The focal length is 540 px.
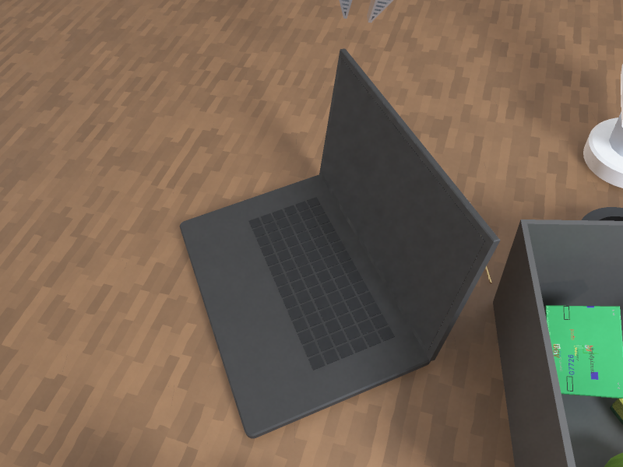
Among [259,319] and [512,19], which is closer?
[259,319]

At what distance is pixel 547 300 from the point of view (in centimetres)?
69.2

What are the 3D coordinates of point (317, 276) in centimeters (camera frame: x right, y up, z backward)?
(0.8, -6.0, -75.1)

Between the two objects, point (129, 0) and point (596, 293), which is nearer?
point (596, 293)

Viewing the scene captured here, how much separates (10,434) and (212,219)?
1.250ft

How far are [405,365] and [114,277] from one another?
433 millimetres

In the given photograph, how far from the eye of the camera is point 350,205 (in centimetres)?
78.4

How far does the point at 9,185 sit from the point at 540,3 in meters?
1.101

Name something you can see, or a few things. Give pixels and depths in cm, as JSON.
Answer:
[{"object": "box", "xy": [587, 349], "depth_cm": 59.4}, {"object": "laptop", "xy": [339, 266], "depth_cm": 75.7}]

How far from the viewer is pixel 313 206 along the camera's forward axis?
0.831m

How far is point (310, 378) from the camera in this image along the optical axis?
659 millimetres

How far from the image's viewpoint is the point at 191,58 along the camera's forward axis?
113.1 cm

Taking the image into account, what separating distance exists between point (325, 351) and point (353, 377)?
49 mm

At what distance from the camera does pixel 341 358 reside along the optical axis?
67.2 centimetres

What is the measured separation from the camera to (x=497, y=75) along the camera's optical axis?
1.011 meters

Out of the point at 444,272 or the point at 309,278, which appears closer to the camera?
the point at 444,272

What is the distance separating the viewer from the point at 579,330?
60.2 cm

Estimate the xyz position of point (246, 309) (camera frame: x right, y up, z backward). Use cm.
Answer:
(-8.7, -10.1, -72.7)
